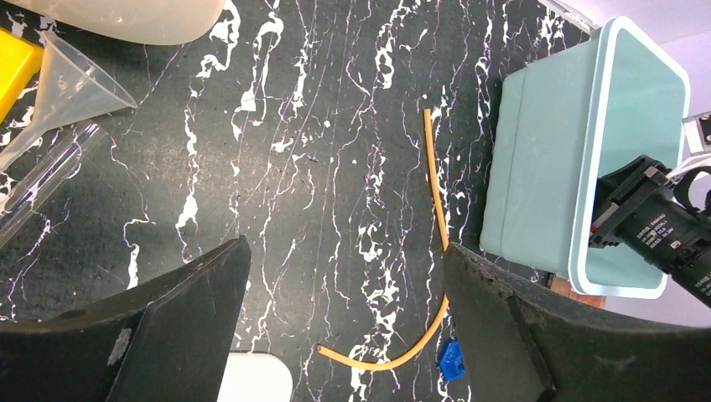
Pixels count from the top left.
### How far is the tan rubber tube from where the fingertips are?
29.2 centimetres

### How much farther forward along the tool axis is the teal bin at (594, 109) than the fingertips?
22.1 centimetres

### Side of the teal bin with respect to the end effector: left or right?
right

